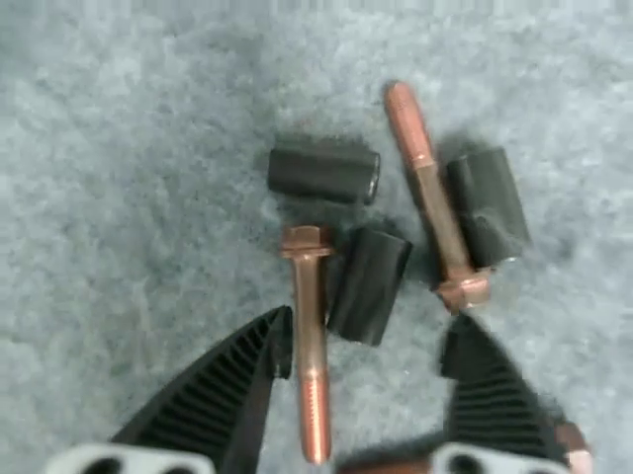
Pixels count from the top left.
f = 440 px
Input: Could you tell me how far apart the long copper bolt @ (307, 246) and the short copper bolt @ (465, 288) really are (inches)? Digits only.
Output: 1.9
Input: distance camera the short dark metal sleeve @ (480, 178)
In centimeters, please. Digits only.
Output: 13.1
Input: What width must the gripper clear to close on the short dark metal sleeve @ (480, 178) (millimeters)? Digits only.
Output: 18
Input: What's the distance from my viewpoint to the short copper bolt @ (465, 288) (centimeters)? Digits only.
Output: 12.7
